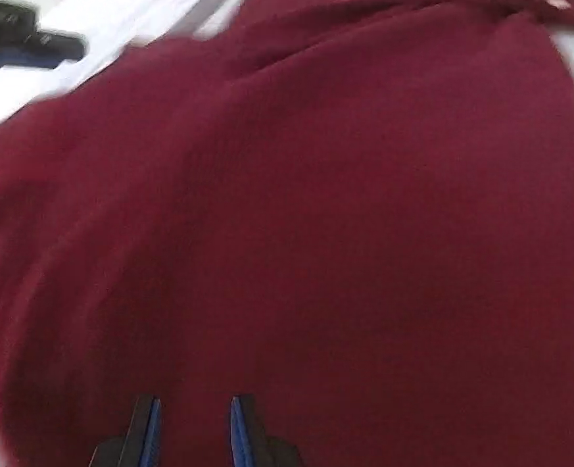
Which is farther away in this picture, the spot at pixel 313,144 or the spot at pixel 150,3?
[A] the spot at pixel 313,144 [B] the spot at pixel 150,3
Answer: B
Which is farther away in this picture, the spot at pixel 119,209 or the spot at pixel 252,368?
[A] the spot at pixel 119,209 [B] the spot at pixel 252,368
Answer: A
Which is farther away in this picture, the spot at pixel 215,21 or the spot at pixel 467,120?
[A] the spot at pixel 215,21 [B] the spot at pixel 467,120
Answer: A
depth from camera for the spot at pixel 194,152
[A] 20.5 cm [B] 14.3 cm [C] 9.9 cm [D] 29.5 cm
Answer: A
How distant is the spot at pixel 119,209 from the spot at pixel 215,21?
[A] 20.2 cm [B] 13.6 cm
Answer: A
